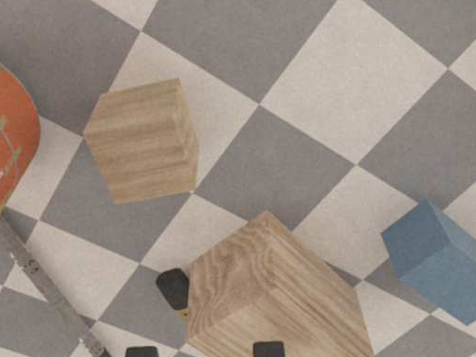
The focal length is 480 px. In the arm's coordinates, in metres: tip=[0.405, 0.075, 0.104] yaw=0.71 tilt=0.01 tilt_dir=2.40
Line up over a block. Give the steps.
Block: at (275, 305)
Spot straight below the gripper: (211, 190)
Error right in the picture ≈ 0.022 m
Error up in the picture ≈ -0.019 m
Picture right, in the arm's axes = (cos(yaw), sin(yaw)) = (cos(0.71), sin(0.71)) = (0.758, 0.652)
Picture up, in the arm's axes = (-sin(yaw), cos(yaw)) = (-0.652, 0.758)
Move = error right × picture right + error up × picture up = 0.022 × (0.758, 0.652) + (-0.019) × (-0.652, 0.758) = (0.029, 0.000) m
New position = tip + move = (0.405, 0.075) + (0.029, 0.000) = (0.434, 0.075) m
Distance to move = √(0.029² + 0.000²) = 0.029 m
Already lined up (within 0.02 m)? 0.029 ≥ 0.02, so no
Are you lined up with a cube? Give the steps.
Cube: at (144, 142)
Spot straight below the gripper: (211, 190)
Error right in the picture ≈ -0.018 m
Error up in the picture ≈ 0.038 m
Picture right, in the arm's axes = (cos(yaw), sin(yaw)) = (cos(0.71), sin(0.71)) = (0.758, 0.652)
Picture up, in the arm's axes = (-sin(yaw), cos(yaw)) = (-0.652, 0.758)
Move = error right × picture right + error up × picture up = -0.018 × (0.758, 0.652) + 0.038 × (-0.652, 0.758) = (-0.038, 0.017) m
New position = tip + move = (0.405, 0.075) + (-0.038, 0.017) = (0.367, 0.092) m
Distance to move = √((-0.038)² + 0.017²) = 0.042 m
Lined up (within 0.02 m)? 0.042 ≥ 0.02, so no
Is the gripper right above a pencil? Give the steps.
Pencil: at (50, 292)
Spot straight below the gripper: (211, 190)
Error right in the picture ≈ -0.076 m
Error up in the picture ≈ -0.050 m
Picture right, in the arm's axes = (cos(yaw), sin(yaw)) = (cos(0.71), sin(0.71)) = (0.758, 0.652)
Picture up, in the arm's axes = (-sin(yaw), cos(yaw)) = (-0.652, 0.758)
Move = error right × picture right + error up × picture up = -0.076 × (0.758, 0.652) + (-0.050) × (-0.652, 0.758) = (-0.025, -0.087) m
New position = tip + move = (0.405, 0.075) + (-0.025, -0.087) = (0.380, -0.012) m
Distance to move = √((-0.025)² + (-0.087)²) = 0.091 m
Lined up (within 0.02 m)? 0.091 ≥ 0.02, so no
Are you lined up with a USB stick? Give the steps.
USB stick: at (175, 290)
Spot straight below the gripper: (211, 190)
Error right in the picture ≈ -0.018 m
Error up in the picture ≈ -0.047 m
Picture right, in the arm's axes = (cos(yaw), sin(yaw)) = (cos(0.71), sin(0.71)) = (0.758, 0.652)
Picture up, in the arm's axes = (-sin(yaw), cos(yaw)) = (-0.652, 0.758)
Move = error right × picture right + error up × picture up = -0.018 × (0.758, 0.652) + (-0.047) × (-0.652, 0.758) = (0.017, -0.047) m
New position = tip + move = (0.405, 0.075) + (0.017, -0.047) = (0.422, 0.028) m
Distance to move = √(0.017² + (-0.047)²) = 0.050 m
Lined up (within 0.02 m)? 0.050 ≥ 0.02, so no
